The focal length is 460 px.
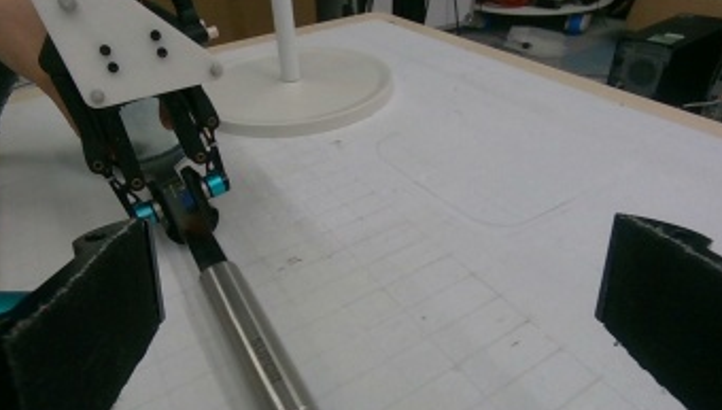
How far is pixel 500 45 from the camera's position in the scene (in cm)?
260.0

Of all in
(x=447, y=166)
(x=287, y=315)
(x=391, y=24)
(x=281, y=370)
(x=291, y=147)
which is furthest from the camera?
(x=391, y=24)

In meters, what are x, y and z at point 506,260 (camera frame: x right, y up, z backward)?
(0.083, -0.032, -0.272)

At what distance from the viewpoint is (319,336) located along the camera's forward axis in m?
0.228

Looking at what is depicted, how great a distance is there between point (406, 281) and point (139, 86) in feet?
0.551

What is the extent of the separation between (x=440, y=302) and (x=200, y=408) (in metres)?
0.128

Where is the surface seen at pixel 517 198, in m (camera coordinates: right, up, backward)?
(0.105, 0.004, -0.320)

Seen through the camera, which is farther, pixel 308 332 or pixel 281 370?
pixel 308 332

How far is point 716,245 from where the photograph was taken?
0.919 feet

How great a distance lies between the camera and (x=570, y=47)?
257.3 cm

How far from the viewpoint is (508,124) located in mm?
409

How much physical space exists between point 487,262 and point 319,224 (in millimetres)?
106

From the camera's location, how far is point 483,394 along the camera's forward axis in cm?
20.3

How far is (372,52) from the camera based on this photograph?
578 mm

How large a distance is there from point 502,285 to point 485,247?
32mm

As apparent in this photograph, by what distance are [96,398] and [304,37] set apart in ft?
2.074

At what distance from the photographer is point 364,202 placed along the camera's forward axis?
31.9cm

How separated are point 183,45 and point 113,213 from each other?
0.167 m

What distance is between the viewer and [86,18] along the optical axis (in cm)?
18.4

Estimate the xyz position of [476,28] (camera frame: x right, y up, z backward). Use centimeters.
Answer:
(68.7, 105.5, -283.3)

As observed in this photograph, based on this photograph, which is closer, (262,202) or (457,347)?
(457,347)

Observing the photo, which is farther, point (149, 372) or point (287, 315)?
point (287, 315)

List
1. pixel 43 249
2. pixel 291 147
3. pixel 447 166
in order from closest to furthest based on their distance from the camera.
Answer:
pixel 43 249 → pixel 447 166 → pixel 291 147
